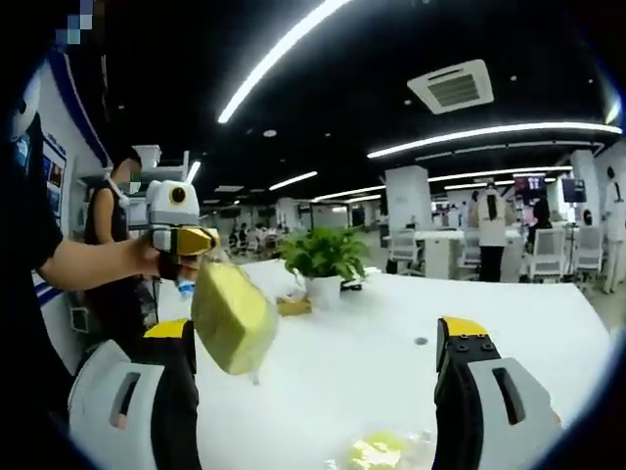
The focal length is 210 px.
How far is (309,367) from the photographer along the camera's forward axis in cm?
41.4

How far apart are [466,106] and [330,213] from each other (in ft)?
14.640

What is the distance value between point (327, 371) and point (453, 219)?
5433 millimetres

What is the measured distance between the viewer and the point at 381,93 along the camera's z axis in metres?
2.185

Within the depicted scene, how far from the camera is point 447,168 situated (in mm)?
5147

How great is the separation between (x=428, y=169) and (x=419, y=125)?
298.7cm

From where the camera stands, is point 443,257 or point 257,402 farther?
point 443,257

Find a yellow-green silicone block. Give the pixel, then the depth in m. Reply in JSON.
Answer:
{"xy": [233, 315], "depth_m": 0.124}

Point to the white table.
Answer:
(509, 323)

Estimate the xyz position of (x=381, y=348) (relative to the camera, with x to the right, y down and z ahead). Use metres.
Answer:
(0.175, 0.305, 0.461)

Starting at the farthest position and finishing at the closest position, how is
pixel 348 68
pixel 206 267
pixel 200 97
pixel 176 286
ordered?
pixel 200 97 → pixel 348 68 → pixel 176 286 → pixel 206 267

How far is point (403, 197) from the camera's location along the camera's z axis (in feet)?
17.311

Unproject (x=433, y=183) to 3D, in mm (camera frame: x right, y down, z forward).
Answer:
(3621, -1465, 5470)

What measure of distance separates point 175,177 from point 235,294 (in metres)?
2.464

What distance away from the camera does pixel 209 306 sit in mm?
142

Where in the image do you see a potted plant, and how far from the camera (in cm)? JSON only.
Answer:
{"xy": [323, 259], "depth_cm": 70.6}

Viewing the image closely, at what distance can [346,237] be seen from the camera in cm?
80.2

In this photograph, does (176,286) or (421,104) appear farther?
(421,104)

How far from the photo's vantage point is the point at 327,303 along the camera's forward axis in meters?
0.775

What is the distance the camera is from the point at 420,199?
5027 mm
